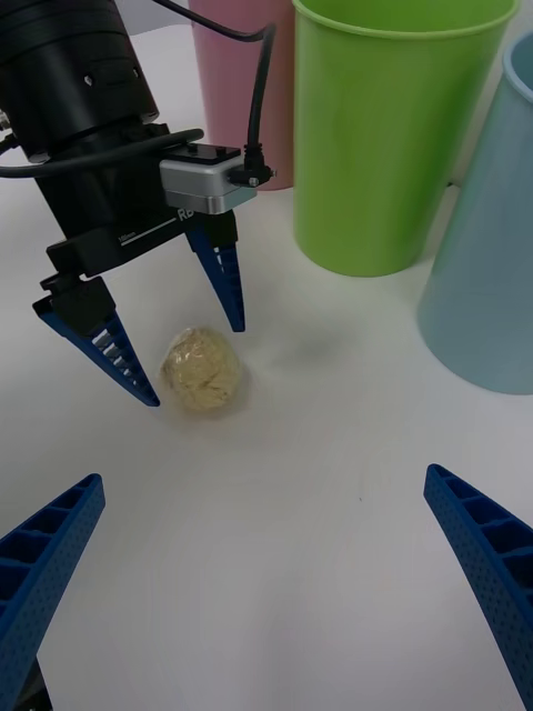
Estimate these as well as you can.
How wide does the hand have to open to take the trash?
Answer: 0.059 m
So how far away from us is the trash in this picture?
Answer: 0.336 m
